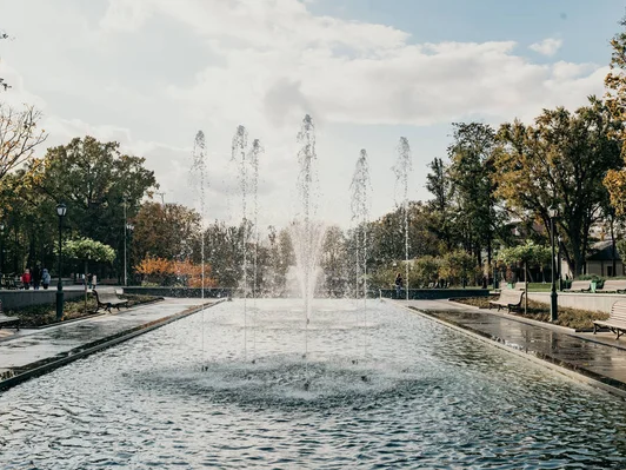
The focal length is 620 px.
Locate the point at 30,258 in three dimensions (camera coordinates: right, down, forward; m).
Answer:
(-35.43, 2.95, 77.18)

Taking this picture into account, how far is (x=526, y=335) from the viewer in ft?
57.2

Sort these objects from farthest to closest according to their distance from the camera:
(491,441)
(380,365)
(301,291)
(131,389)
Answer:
(301,291) > (380,365) > (131,389) > (491,441)

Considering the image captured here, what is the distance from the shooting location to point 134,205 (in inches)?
2841

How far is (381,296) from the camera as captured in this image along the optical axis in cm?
4211

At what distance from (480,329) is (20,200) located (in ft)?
203

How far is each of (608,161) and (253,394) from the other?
41.5 m

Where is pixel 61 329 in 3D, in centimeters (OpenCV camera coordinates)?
(-767, 287, 1881)

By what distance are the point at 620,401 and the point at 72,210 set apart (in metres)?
68.0

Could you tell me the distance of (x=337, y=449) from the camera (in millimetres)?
6446

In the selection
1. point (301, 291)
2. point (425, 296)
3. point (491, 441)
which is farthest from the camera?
point (301, 291)

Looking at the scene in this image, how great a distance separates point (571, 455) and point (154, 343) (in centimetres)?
1173

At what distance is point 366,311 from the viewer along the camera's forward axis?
28.2 metres

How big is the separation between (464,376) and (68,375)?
703 cm

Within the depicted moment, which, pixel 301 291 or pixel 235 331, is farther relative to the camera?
pixel 301 291

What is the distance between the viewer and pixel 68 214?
68.1 metres

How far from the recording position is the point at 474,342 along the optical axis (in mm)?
16376

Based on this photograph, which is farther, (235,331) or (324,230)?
(324,230)

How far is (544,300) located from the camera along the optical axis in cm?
2827

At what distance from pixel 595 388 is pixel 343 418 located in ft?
15.2

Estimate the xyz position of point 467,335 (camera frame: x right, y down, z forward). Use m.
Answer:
(4.48, 2.90, 17.89)

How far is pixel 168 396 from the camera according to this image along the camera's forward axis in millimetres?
9211

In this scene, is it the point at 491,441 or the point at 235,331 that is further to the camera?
the point at 235,331
